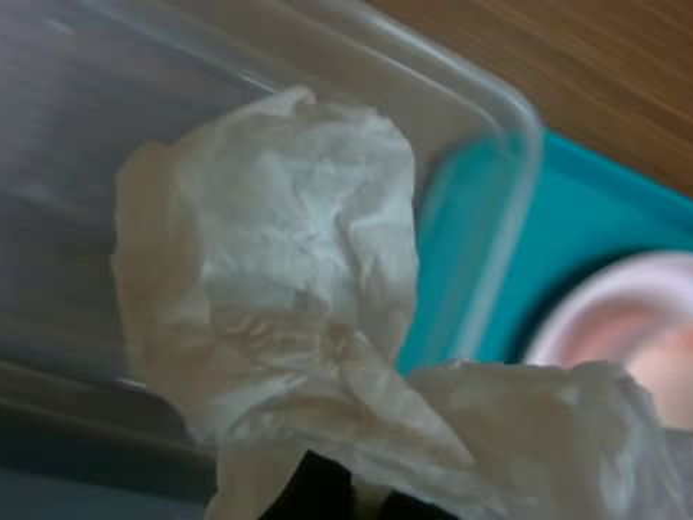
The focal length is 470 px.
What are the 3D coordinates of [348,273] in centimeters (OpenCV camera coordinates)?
(0.1, 0.4, 13.3)

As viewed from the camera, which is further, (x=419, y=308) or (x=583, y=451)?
(x=419, y=308)

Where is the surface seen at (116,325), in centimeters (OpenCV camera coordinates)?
(-11.1, 3.2, 23.0)

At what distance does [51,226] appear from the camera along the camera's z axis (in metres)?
0.218

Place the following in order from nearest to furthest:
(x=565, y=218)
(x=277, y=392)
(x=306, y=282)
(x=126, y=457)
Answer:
(x=277, y=392)
(x=306, y=282)
(x=126, y=457)
(x=565, y=218)

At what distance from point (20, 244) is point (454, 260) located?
211 millimetres

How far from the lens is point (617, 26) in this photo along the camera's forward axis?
25.8cm

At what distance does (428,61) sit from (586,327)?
17.5 centimetres

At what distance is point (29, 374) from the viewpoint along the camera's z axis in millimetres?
226

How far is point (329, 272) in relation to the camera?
0.426 feet

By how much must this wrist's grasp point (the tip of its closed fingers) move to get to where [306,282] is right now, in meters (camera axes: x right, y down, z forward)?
(-0.014, -0.028, 0.030)

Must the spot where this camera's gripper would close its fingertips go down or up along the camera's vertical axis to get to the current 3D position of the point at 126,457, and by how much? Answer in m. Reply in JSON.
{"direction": "down", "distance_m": 0.066}

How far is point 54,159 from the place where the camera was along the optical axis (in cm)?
21.4

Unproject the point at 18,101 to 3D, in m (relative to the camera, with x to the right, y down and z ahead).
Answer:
(-0.142, -0.069, 0.208)

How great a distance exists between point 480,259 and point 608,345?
0.299 ft

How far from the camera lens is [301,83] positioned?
226 millimetres

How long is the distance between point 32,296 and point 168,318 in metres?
0.152

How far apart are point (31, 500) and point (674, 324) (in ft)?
1.158

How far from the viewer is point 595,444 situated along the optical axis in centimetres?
9.8

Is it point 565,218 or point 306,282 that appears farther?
point 565,218

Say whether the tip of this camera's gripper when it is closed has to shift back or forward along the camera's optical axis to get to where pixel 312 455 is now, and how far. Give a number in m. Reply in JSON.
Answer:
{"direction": "back", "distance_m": 0.025}

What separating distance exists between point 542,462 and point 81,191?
215 mm

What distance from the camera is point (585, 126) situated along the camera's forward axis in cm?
26.3

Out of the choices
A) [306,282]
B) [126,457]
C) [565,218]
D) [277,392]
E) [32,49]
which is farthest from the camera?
[565,218]

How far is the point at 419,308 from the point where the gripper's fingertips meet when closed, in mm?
166

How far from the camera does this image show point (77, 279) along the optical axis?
22.3 centimetres
